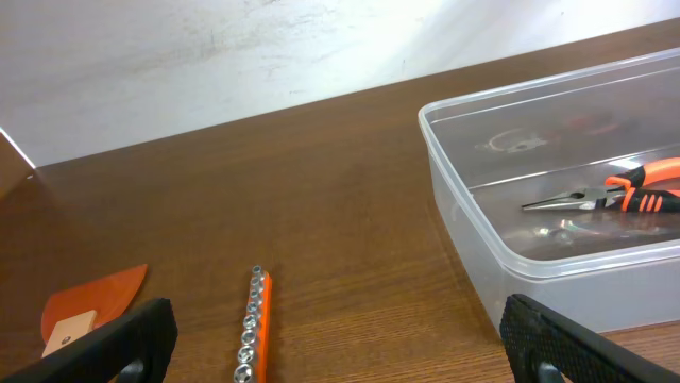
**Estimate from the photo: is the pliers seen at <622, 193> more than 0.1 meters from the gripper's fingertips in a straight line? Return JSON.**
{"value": true}

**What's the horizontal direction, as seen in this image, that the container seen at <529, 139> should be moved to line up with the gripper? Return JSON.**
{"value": "left"}

